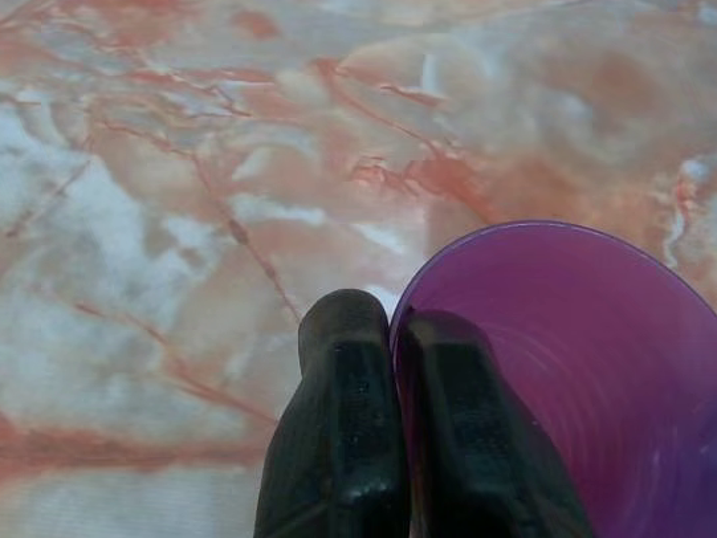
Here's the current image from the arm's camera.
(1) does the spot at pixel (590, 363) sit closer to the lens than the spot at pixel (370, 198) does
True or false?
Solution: true
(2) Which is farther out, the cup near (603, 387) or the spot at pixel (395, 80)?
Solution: the spot at pixel (395, 80)
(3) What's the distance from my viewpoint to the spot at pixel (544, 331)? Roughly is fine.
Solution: 13 cm
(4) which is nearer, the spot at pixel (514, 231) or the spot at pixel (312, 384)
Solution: the spot at pixel (312, 384)
